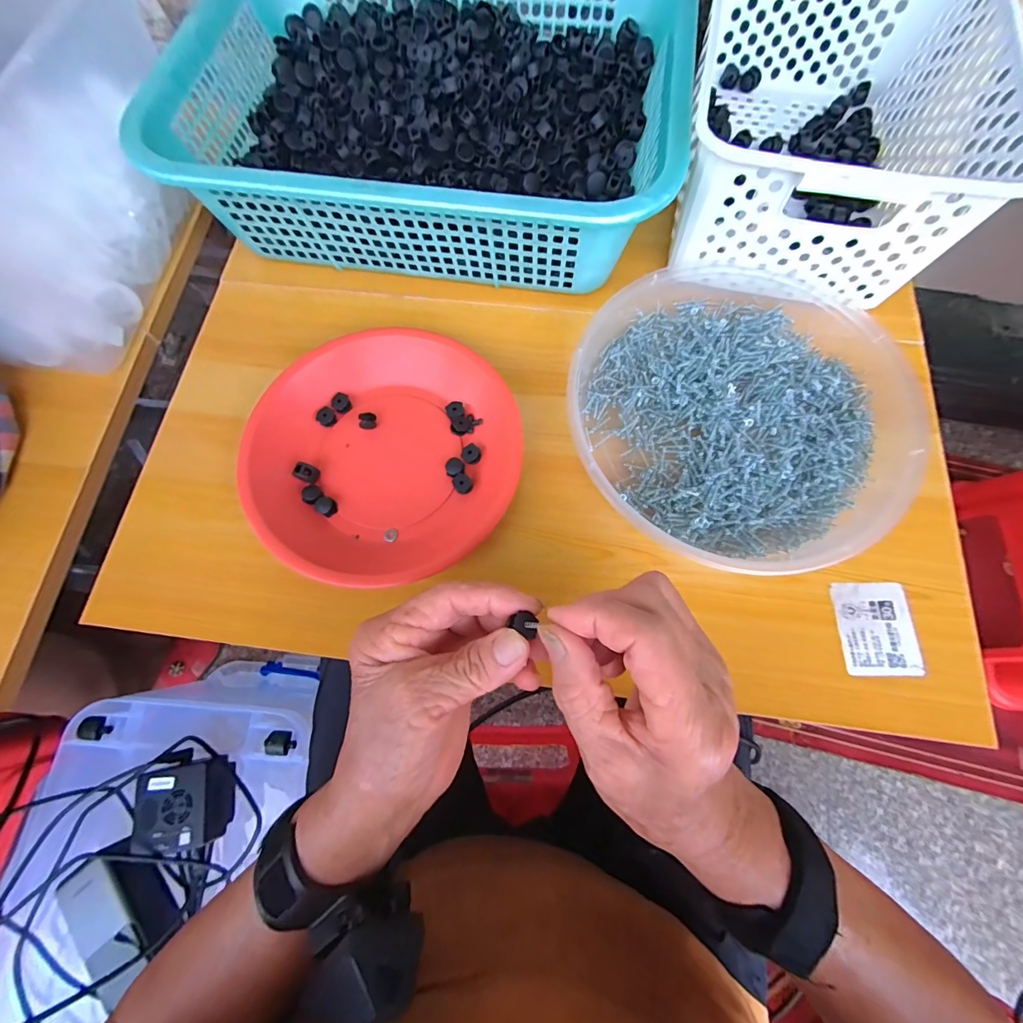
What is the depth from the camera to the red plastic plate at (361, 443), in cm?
31.2
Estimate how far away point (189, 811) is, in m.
0.434
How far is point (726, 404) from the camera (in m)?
0.297
